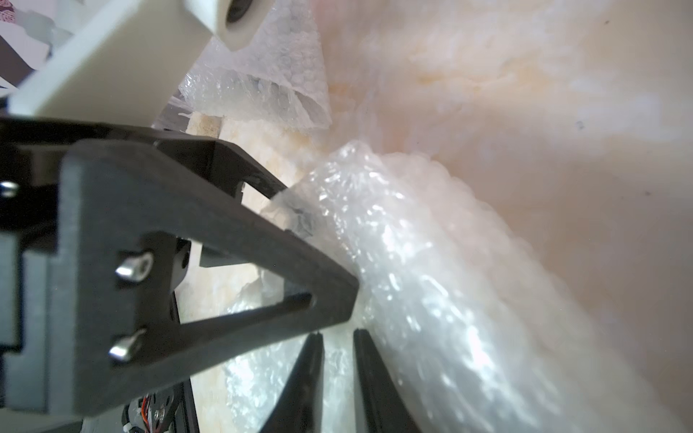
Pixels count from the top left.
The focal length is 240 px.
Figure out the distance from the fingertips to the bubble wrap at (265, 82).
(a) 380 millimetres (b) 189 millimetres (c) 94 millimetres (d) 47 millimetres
b
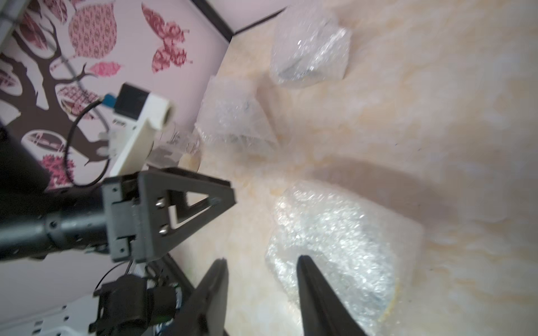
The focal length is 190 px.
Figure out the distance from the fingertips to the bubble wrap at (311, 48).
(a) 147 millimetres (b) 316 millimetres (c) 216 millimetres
b
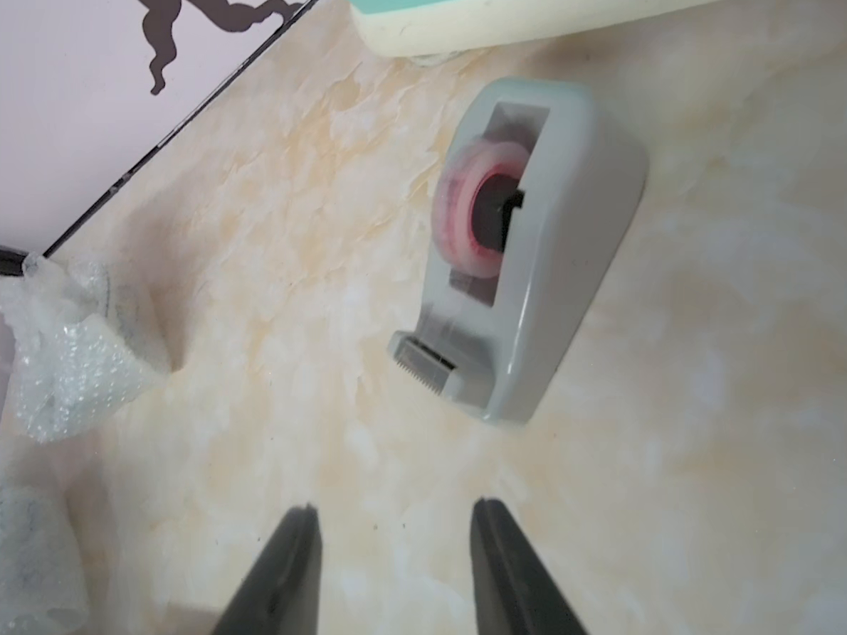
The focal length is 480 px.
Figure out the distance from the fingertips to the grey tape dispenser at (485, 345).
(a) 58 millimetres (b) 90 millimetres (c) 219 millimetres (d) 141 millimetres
b
